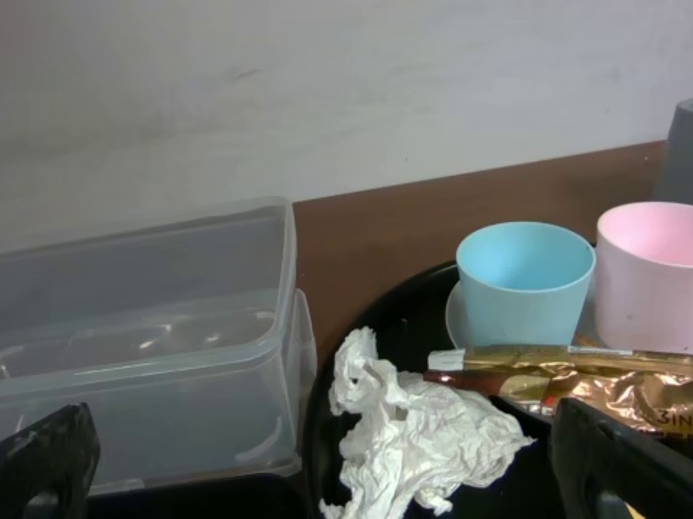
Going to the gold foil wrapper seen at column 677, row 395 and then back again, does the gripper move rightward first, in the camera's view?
Yes
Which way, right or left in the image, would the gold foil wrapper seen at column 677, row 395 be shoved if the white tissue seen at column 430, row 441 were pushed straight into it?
Right
